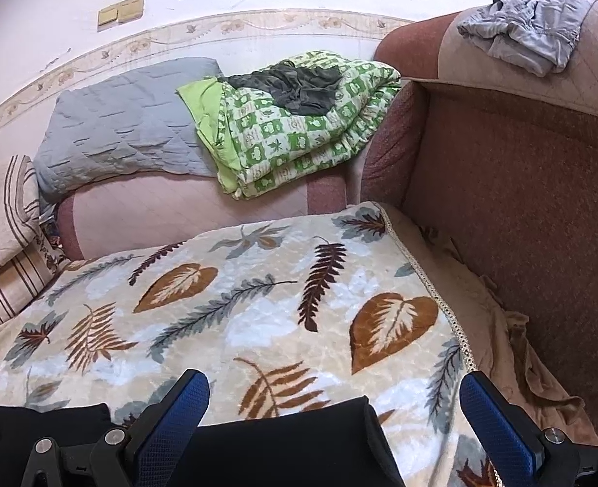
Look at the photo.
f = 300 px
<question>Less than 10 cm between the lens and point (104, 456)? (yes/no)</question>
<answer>yes</answer>
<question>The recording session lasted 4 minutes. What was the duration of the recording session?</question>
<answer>The recording session lasted 4 minutes.</answer>
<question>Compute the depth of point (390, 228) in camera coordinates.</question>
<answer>62.5 cm</answer>
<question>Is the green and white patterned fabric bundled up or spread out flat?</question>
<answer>The green and white patterned fabric is bundled up.</answer>
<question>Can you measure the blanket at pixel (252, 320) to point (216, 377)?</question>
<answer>9.4 cm</answer>
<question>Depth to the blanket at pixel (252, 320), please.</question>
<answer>39.0 cm</answer>
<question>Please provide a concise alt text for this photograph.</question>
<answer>A gripper's view of a sofa with a patterned cover on its seat and assorted fabric items resting along its back.</answer>
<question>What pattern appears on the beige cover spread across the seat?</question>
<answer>The beige cover bears a pattern of leaves and fern-like fronds in brown, grey and dark red tones.</answer>
